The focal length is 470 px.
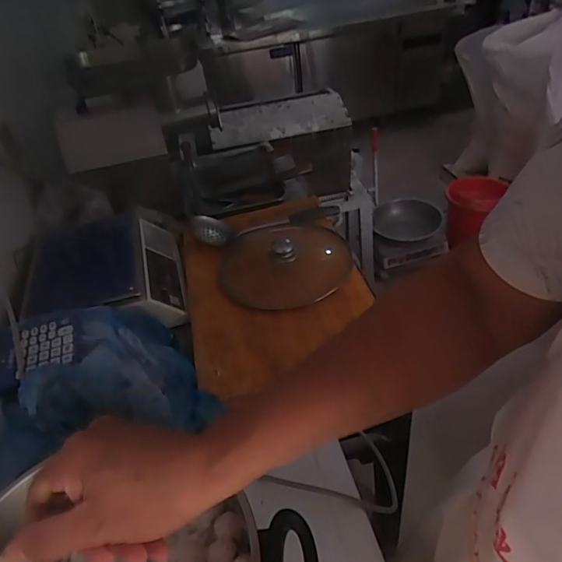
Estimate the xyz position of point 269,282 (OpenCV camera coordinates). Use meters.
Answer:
(-0.026, 0.005, 1.090)

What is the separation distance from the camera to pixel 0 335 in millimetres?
724

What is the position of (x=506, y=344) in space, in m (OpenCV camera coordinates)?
(0.174, 0.049, 0.359)

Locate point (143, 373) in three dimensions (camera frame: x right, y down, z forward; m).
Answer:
(-0.217, 0.146, 0.735)

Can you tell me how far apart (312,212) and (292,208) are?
0.219 feet

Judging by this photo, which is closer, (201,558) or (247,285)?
(201,558)

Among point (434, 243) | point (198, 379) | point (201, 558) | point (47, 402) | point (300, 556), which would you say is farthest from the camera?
point (434, 243)

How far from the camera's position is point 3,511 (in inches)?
18.37

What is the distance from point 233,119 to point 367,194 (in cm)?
68.5

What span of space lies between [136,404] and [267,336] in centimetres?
29.1

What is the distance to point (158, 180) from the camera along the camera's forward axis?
1.377 metres

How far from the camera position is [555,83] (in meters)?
2.250

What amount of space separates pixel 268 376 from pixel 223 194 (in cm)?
78.7

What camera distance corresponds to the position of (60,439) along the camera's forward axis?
63.0 cm

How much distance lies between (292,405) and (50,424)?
439 millimetres

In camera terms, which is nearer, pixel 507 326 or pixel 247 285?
pixel 507 326

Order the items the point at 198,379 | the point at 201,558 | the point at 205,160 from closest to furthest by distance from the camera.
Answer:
the point at 201,558
the point at 198,379
the point at 205,160

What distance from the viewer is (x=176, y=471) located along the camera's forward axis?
0.963 ft

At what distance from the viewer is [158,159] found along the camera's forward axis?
4.162ft

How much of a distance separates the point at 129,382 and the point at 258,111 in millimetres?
1504

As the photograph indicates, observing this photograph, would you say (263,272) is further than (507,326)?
Yes

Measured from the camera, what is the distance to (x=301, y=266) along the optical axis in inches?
45.23

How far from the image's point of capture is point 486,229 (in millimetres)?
334
